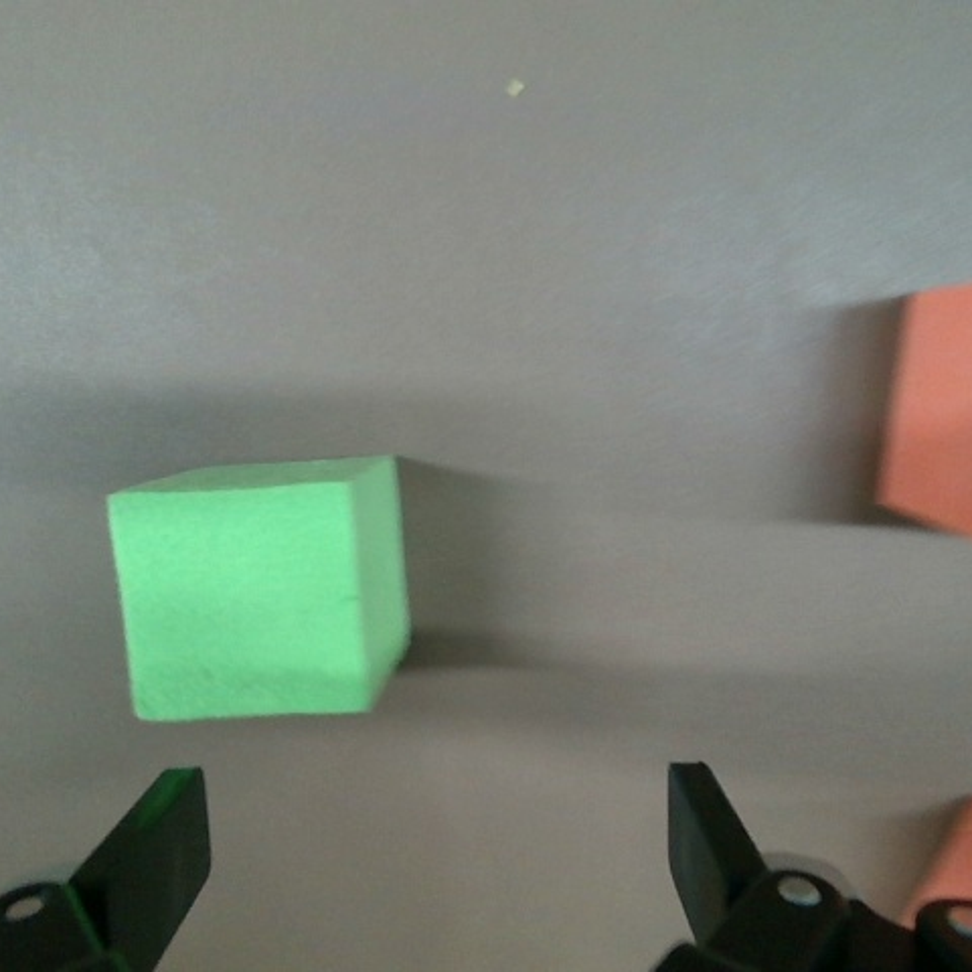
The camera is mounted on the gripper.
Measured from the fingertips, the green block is 6 cm away.
